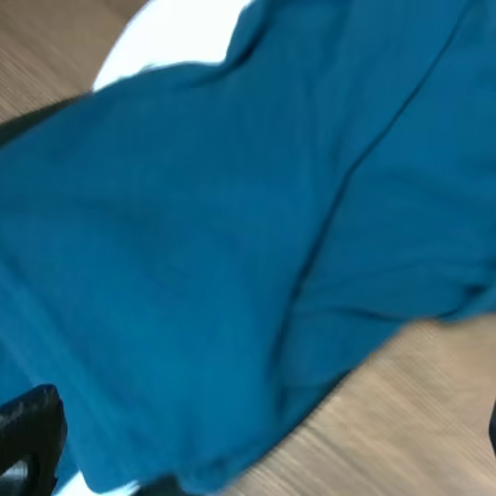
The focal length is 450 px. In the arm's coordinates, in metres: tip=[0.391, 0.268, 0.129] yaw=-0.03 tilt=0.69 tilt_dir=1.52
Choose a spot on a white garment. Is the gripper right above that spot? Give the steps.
White garment: pixel (164, 43)
Spot straight below the gripper: (273, 382)
Error right in the picture: about -0.060 m
Error up in the picture: about 0.170 m
Picture right, in the arm's axes = (cos(yaw), sin(yaw)) = (cos(-0.03), sin(-0.03)) = (1.000, -0.030)
Picture up, in the arm's axes = (-sin(yaw), cos(yaw)) = (0.030, 1.000)
Move = error right * picture right + error up * picture up = -0.060 * (1.000, -0.030) + 0.170 * (0.030, 1.000) = (-0.055, 0.172) m
Target = tip + move = (0.391, 0.268) + (-0.055, 0.172) = (0.336, 0.440) m
Length of the move = sqrt((-0.055)^2 + 0.172^2) = 0.181 m
Lined up (within 0.02 m)? 0.181 >= 0.02, so no
